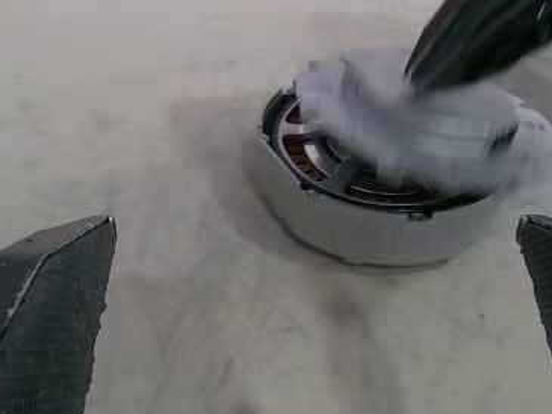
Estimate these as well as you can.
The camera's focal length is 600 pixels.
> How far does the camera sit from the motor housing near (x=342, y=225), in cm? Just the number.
18.4
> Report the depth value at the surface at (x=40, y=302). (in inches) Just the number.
2.9
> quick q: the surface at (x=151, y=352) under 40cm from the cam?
Yep
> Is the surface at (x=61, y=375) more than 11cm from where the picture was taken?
Nope
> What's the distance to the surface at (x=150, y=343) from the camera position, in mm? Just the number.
173
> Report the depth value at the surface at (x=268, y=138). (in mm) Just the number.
204
